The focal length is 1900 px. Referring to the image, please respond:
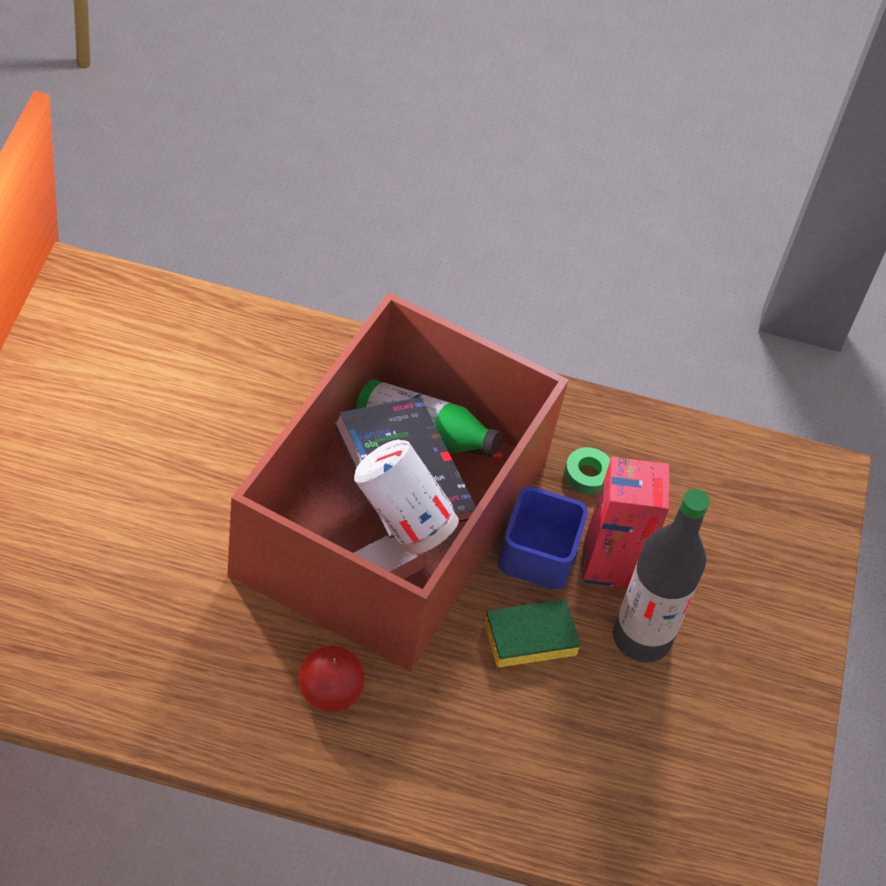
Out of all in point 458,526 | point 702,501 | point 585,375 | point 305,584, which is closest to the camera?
point 702,501

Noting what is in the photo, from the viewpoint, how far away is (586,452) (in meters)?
2.516

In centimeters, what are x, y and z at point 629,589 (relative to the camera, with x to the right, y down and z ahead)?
(22.4, 17.6, 229.1)

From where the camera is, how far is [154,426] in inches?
97.69

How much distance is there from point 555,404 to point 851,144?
1164 millimetres

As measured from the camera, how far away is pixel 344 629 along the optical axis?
231.4 centimetres

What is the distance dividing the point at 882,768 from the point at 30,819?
1.384 meters

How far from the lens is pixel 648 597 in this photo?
7.379ft

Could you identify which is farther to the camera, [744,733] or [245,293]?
[245,293]

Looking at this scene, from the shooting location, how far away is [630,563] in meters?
2.373

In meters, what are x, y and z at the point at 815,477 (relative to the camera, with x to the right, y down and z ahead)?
(0.501, 0.046, 2.561)

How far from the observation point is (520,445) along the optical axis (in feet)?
7.612

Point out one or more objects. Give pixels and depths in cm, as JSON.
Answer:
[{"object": "jar", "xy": [407, 496], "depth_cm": 221.7}, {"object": "bin", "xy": [542, 538], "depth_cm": 244.6}]

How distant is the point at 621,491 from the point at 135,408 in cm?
66.1

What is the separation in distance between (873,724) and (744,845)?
1.054 m

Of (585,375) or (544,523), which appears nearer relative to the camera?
(544,523)

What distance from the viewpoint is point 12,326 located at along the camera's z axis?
2.551 meters

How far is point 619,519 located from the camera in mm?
2298
